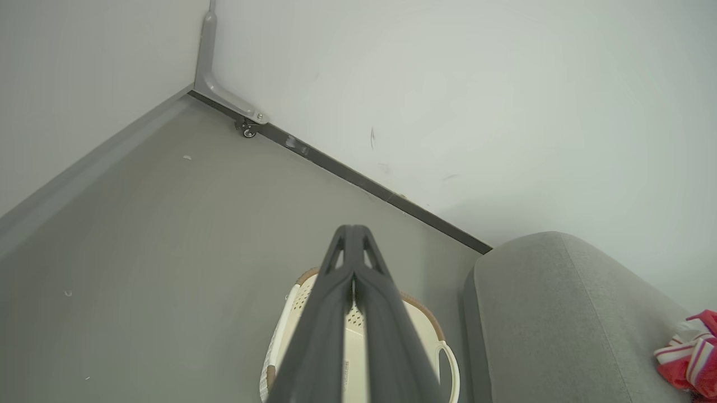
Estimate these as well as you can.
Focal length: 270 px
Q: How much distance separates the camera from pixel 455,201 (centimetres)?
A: Roughly 92.8 centimetres
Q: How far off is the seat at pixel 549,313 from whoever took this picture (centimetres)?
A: Roughly 52.3 centimetres
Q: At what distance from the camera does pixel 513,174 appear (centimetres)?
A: Roughly 81.8 centimetres
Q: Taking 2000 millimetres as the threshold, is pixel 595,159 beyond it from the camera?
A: Nope
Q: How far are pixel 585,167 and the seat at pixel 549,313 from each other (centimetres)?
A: Roughly 48.8 centimetres
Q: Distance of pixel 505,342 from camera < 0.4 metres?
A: Nope
